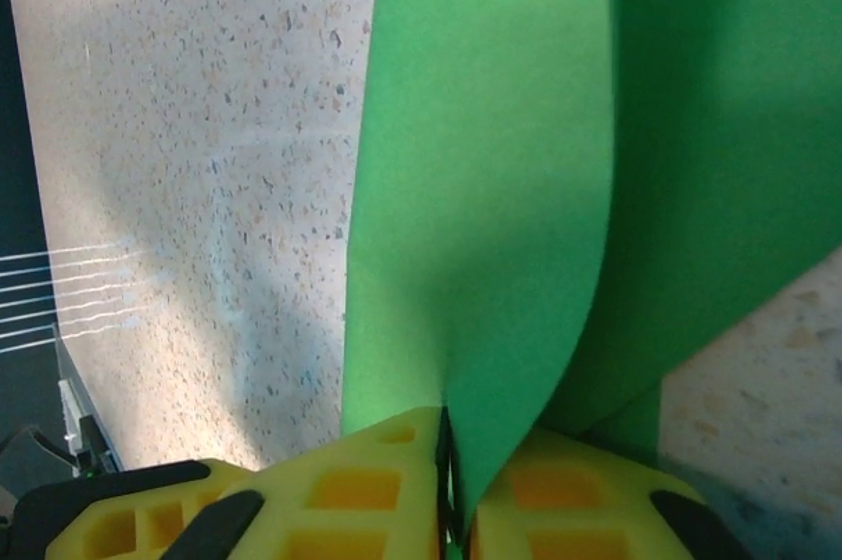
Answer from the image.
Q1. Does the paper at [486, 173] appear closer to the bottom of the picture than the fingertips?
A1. no

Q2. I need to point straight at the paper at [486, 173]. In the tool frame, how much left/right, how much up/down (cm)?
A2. 0.5 right / 4.3 up

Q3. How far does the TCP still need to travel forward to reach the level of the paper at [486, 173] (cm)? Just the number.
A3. 1.0

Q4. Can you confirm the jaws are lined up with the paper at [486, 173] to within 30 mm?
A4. no

